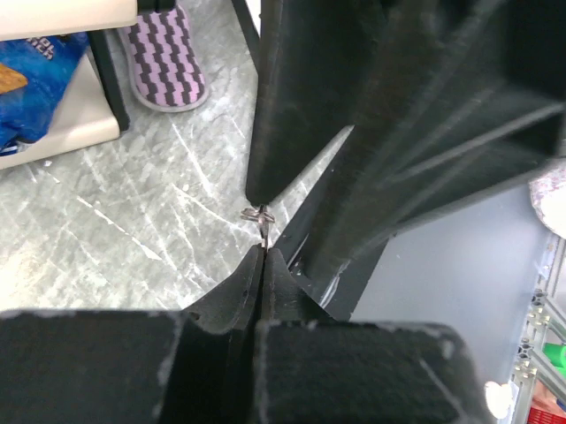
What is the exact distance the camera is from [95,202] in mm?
370

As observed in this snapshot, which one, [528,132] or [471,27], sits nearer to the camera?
[471,27]

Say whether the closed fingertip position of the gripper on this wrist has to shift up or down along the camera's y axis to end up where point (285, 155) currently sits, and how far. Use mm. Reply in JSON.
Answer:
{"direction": "up", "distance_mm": 39}

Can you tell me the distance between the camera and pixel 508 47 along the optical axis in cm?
7.8

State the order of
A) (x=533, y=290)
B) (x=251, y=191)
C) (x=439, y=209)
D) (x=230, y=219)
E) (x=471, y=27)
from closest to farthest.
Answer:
(x=471, y=27) → (x=439, y=209) → (x=251, y=191) → (x=230, y=219) → (x=533, y=290)

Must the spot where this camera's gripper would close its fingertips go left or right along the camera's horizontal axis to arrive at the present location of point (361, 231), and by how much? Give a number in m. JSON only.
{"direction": "right", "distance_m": 0.028}

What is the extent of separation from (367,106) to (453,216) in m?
0.635

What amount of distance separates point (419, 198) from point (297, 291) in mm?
44

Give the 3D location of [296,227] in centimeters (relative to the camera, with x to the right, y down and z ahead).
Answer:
(2.1, 1.8, 48.5)

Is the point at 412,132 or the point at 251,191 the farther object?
the point at 251,191

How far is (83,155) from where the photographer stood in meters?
0.371

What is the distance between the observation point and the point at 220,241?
42.9 centimetres

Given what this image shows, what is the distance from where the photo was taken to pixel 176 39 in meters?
0.419

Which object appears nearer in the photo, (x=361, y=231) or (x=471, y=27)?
(x=471, y=27)

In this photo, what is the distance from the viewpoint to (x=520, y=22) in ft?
0.237

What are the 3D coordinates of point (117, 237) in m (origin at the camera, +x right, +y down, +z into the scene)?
(-0.179, 0.025, 0.375)

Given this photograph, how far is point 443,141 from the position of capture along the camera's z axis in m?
0.086

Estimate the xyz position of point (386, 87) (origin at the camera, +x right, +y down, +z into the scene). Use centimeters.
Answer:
(2.1, -2.6, 7.1)

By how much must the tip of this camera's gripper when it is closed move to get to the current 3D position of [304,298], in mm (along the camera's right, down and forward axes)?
(12, 4, -59)

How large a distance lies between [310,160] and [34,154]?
0.326 m

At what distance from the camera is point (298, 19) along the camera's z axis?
98 mm

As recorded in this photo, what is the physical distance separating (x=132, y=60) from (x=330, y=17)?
1.203 feet

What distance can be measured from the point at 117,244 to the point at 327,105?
32.6cm

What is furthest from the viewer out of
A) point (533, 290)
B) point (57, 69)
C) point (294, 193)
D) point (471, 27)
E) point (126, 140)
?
point (533, 290)

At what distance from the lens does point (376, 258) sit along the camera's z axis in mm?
535

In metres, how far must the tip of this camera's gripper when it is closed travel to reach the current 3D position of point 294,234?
0.332

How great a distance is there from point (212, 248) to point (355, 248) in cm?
33.9
